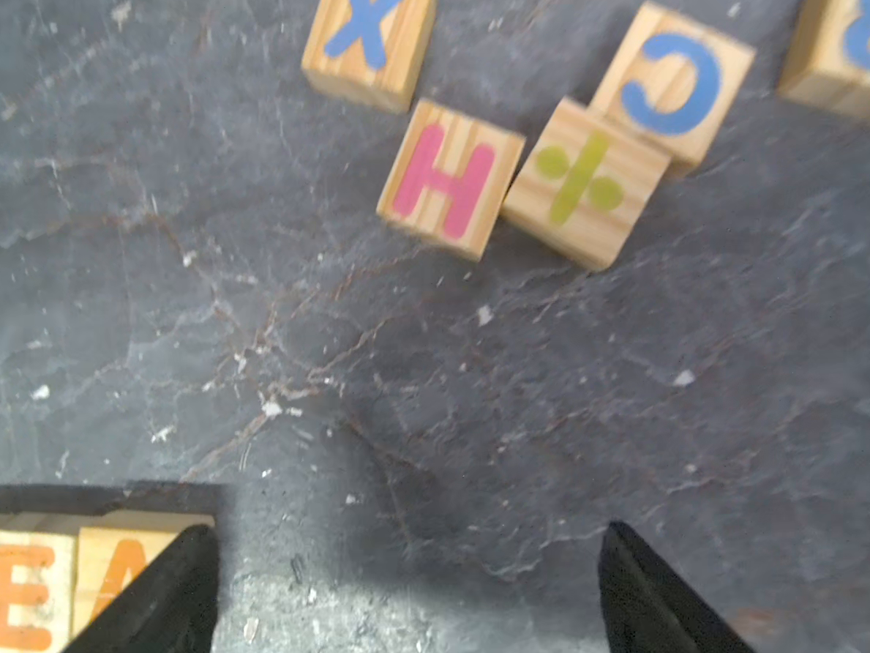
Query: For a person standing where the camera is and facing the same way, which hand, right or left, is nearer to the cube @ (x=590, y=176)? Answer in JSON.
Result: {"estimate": "right"}
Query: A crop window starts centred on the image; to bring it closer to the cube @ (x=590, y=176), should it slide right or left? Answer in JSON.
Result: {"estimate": "right"}
